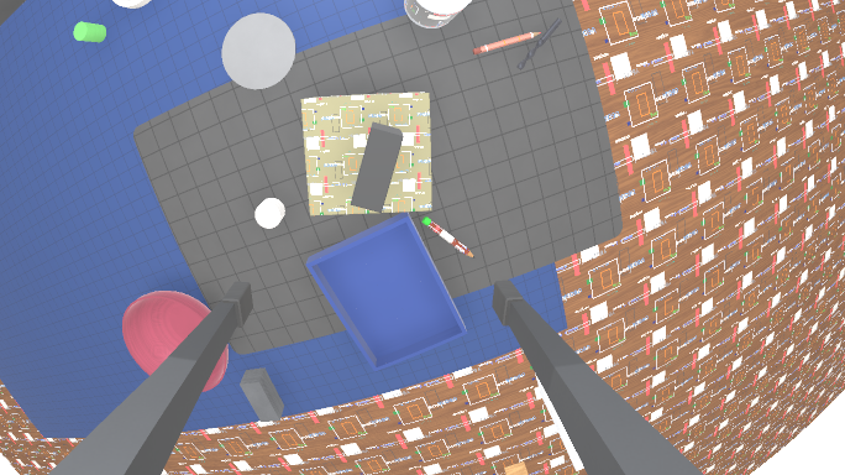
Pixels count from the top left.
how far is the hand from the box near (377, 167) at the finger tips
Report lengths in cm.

25 centimetres.

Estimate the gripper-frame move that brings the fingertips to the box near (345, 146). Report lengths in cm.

Left by 3 centimetres, up by 2 centimetres, forward by 32 centimetres.

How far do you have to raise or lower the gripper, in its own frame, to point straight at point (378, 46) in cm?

Up by 14 centimetres.

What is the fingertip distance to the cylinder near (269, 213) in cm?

42 centimetres.

